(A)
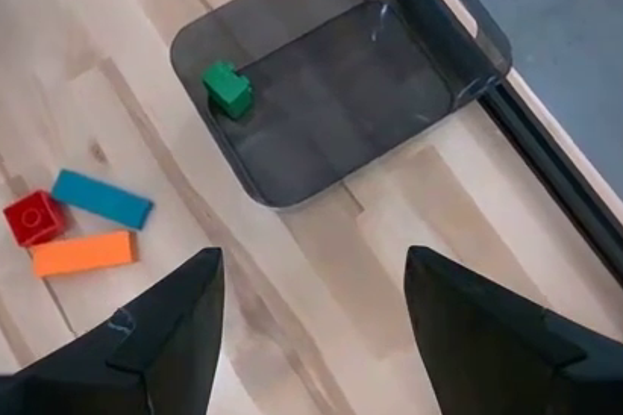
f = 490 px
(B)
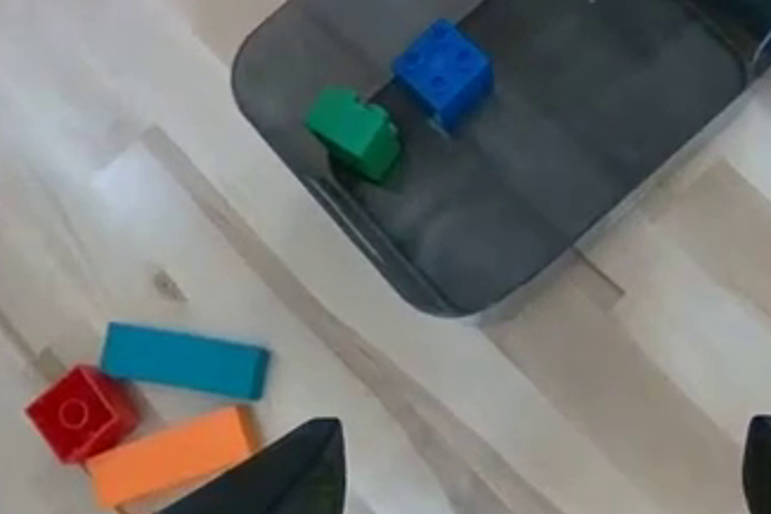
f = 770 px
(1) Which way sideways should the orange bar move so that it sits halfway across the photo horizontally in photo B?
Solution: Right.
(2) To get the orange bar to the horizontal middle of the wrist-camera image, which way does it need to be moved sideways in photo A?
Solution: Right.
